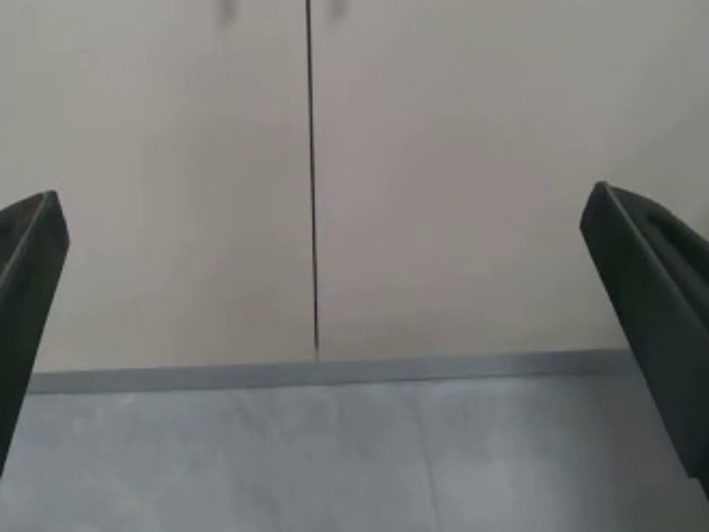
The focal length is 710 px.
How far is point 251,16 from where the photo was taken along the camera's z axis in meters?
0.475

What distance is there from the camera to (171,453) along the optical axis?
81.3 cm

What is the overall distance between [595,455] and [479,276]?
29.3 centimetres

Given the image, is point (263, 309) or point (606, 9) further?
point (263, 309)

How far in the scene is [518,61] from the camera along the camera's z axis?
0.522m

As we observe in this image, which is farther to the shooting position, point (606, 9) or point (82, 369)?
point (82, 369)

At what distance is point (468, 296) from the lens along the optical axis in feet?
2.299

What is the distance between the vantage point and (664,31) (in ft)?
1.700

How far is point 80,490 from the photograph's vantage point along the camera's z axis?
77.7 cm

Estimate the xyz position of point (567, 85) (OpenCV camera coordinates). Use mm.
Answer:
(157, -135, 541)

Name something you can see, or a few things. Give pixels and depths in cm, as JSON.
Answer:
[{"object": "shut cabinet doors", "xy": [128, 104], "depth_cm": 51.4}]

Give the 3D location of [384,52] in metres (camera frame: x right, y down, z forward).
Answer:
(0.020, -0.153, 0.506)

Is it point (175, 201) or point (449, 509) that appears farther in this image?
point (449, 509)

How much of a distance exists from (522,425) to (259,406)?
1.021ft

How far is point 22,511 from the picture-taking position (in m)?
0.755

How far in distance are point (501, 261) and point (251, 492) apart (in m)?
0.376

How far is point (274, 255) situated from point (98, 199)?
0.538 ft

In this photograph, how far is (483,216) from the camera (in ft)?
2.061
